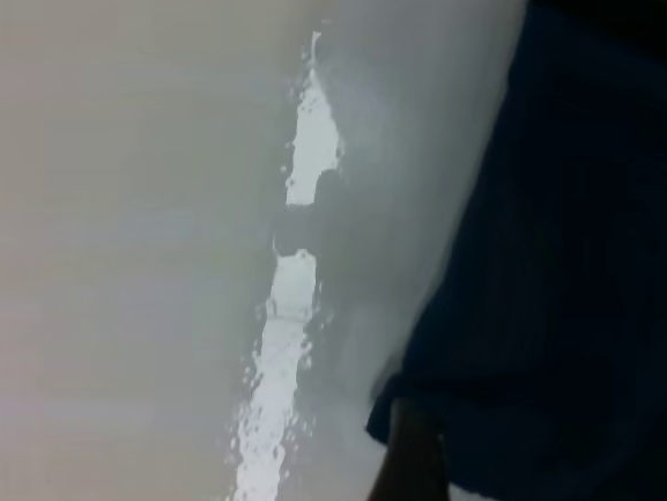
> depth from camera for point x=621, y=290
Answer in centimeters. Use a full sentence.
From the viewpoint of this photo, point x=621, y=290 is 17.7 cm away.
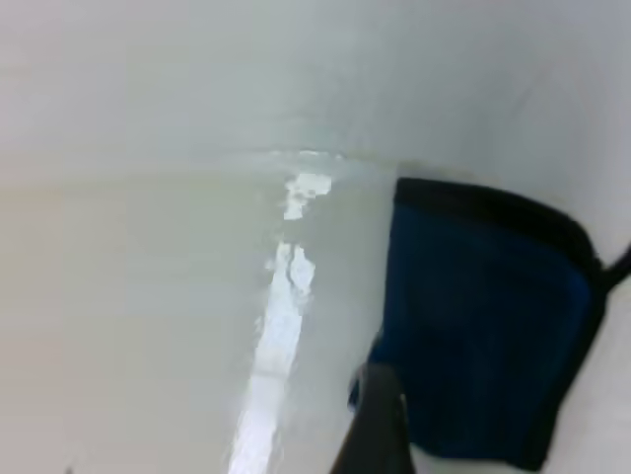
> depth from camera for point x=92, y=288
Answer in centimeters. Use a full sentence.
From the viewpoint of this photo, point x=92, y=288 is 28.5 cm away.
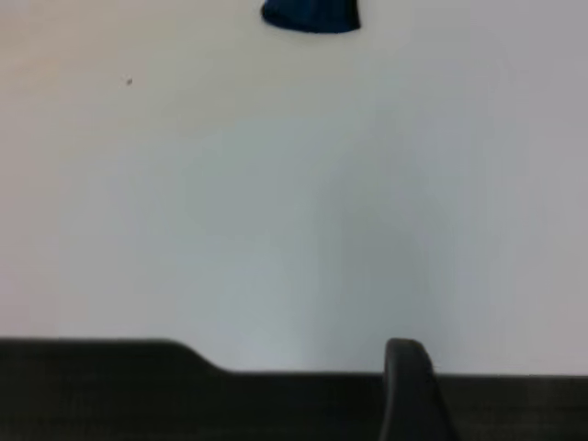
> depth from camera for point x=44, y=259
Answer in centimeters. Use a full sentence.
From the viewpoint of this photo, point x=44, y=259 is 49.2 cm away.
